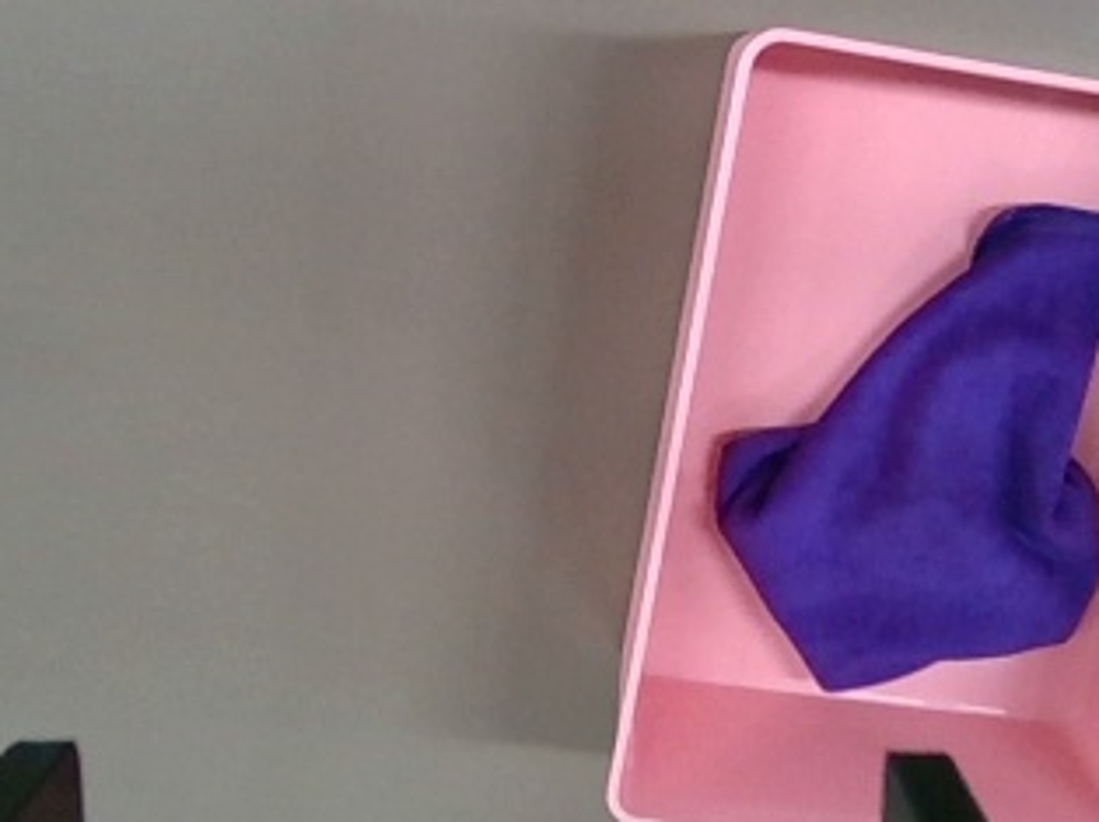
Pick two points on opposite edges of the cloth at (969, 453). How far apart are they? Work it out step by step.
Actual span ≈ 15.1 cm
Opposite edges: (882, 348), (1090, 598)
Span in pixels = √((1090 − 882)² + (598 − 348)²) = 325 px
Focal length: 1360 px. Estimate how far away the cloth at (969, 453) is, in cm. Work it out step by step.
Depth = focal length × actual span / span in pixels = 1360 × 15.1 / 325 = 63.2 cm
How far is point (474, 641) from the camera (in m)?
0.64
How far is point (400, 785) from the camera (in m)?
0.66
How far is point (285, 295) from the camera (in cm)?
58.4
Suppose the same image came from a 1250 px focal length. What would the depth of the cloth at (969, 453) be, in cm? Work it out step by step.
Depth = focal length × actual span / span in pixels = 1250 × 15.1 / 325 = 58.1 cm
